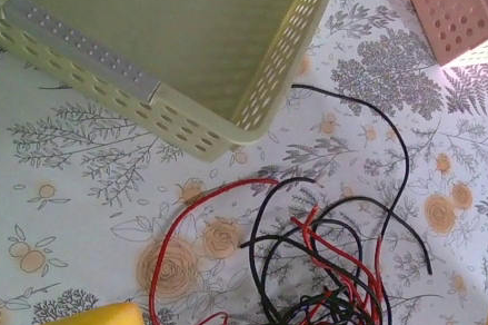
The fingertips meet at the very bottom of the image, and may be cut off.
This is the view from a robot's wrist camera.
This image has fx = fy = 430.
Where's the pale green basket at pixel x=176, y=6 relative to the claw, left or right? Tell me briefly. Left, judging by the image.
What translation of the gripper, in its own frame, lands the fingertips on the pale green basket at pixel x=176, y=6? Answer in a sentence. Move 0.107 m to the left, 0.034 m up and 0.294 m forward.
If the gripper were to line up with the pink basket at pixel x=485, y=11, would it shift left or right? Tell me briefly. Right, I think.
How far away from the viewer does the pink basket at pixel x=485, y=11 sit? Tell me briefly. 0.420 m.
